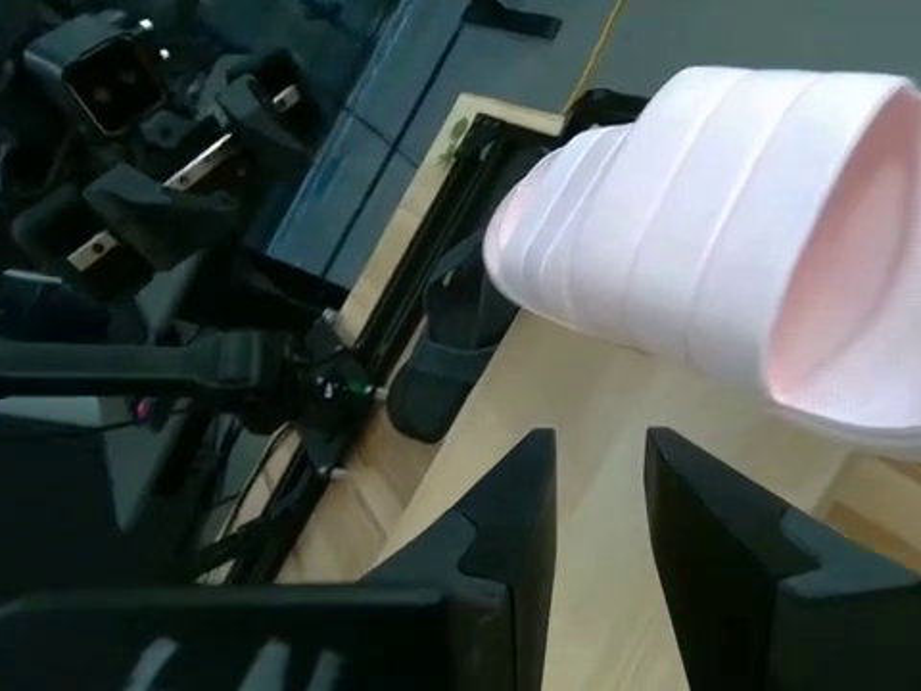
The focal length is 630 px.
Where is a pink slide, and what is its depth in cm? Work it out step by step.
Position in the image: (833, 233)
Opposite edges: (751, 390), (877, 75)
Size in pixels = √((877 − 751)² + (390 − 75)²) = 339 px
Real size ≈ 8.9 cm
Distance from the camera = focal length × real size / size in pixels = 630 × 8.9 / 339 = 16.5 cm
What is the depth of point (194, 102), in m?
0.367
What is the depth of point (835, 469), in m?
0.221
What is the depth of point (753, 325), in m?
0.162
